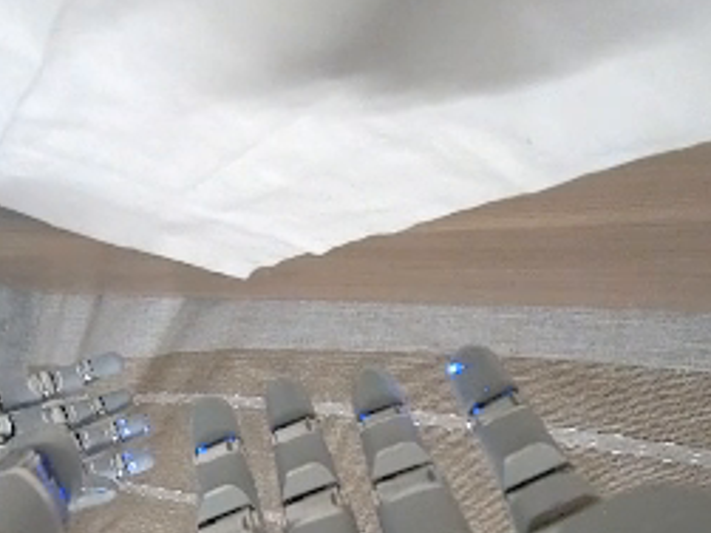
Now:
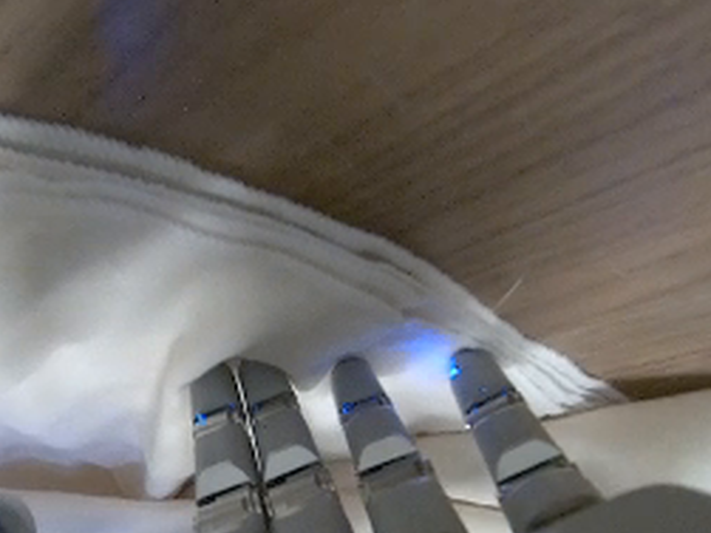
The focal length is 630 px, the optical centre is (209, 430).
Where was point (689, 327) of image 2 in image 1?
out of view
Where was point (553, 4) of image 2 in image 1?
out of view
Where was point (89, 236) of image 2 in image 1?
out of view
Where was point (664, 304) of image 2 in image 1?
out of view
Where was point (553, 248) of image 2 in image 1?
out of view
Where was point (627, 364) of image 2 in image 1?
out of view
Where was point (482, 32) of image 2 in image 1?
out of view
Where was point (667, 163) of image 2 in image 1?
out of view
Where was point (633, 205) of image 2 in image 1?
out of view
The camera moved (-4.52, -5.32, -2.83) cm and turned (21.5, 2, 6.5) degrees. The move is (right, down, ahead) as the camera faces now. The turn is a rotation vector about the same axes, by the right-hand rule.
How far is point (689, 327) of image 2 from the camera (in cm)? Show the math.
In image 1: out of view, so can't triangulate
Depth by eye ≈ 17.0 cm
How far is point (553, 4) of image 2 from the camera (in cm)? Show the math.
In image 1: out of view, so can't triangulate
Depth by eye ≈ 9.8 cm
